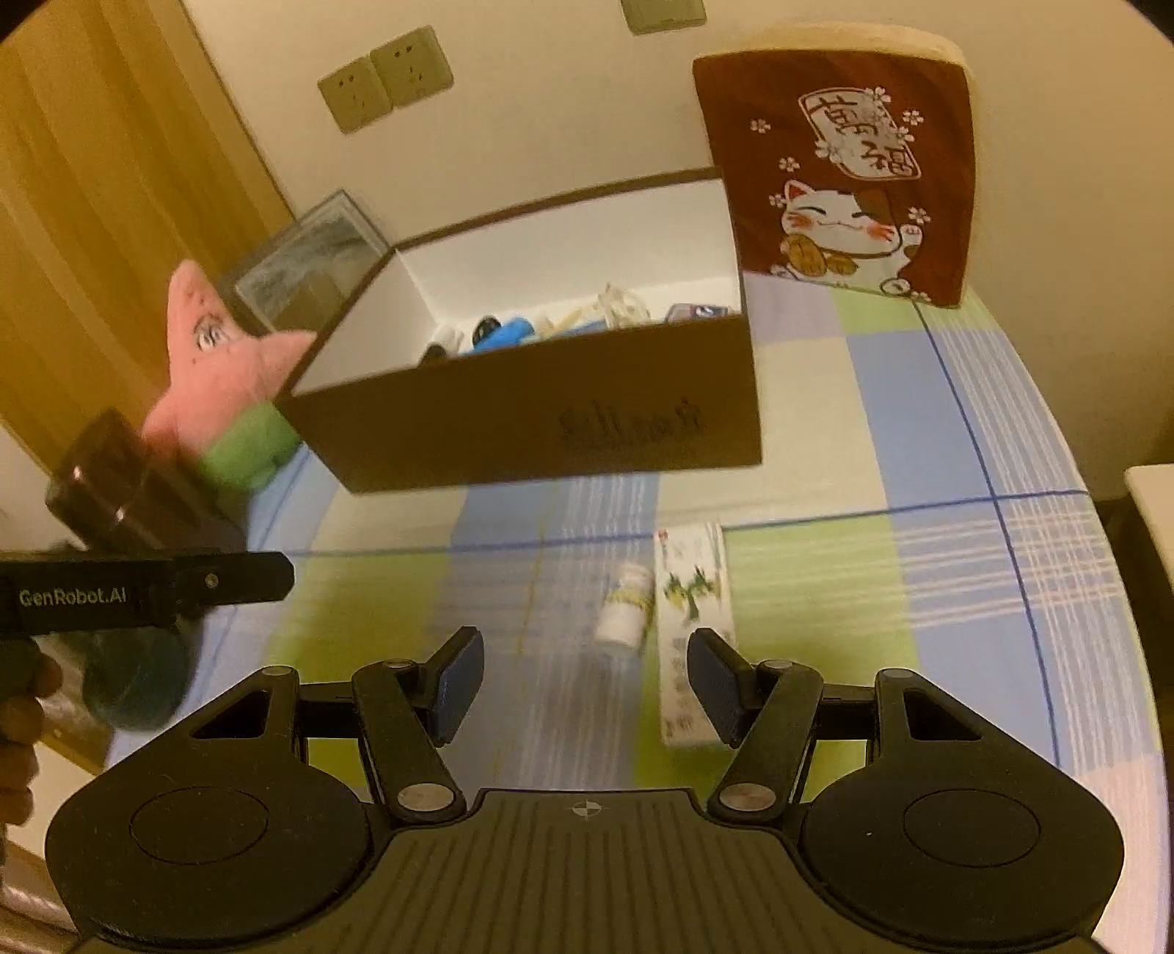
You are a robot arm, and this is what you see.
Prompt: How wide do my fingers need to spread to hold the small white bottle at pixel x=626, y=606 (inches)? Roughly is fine.
Response: 1in

Prompt: Please tell me the depth of the small white bottle at pixel x=626, y=606 as seen from the camera. (in inches) Roughly is fine.
Response: 11in

Prompt: How far is the brown cardboard box at pixel x=529, y=434 away from the red cat-print cushion at pixel x=844, y=169 (inches)? Roughly is fine.
Response: 13in

